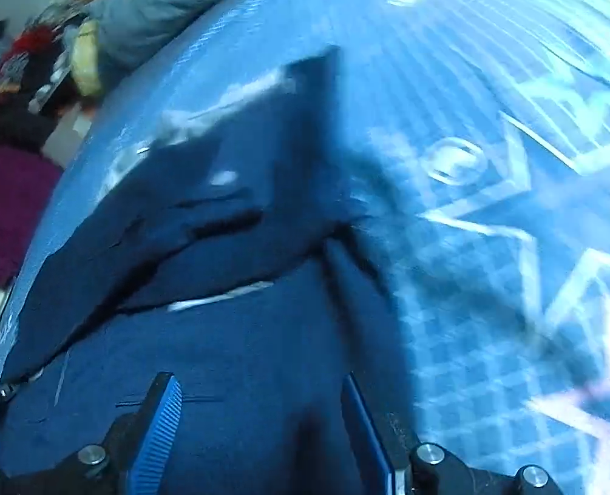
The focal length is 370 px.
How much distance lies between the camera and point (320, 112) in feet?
0.823

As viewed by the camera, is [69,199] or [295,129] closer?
[295,129]

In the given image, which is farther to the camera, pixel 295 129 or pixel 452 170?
pixel 295 129

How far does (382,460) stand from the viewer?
7.2 cm

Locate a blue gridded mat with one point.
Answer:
(476, 59)

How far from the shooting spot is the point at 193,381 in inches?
7.35

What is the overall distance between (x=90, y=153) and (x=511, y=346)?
947 millimetres

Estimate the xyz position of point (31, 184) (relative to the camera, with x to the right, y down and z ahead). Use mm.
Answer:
(-1044, -280, 1145)

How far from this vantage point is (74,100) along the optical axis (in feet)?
4.198

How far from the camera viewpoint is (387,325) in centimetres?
14.9

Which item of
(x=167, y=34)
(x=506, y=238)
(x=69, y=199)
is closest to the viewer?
(x=506, y=238)

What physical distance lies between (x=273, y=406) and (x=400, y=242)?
93 mm

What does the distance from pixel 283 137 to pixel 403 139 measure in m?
0.093

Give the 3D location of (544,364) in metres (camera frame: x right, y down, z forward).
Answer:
(0.084, 0.037, 0.104)

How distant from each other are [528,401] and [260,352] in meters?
0.125

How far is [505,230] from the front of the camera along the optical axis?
0.441 ft

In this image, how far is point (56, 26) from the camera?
1243 millimetres

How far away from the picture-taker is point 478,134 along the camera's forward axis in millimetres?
166
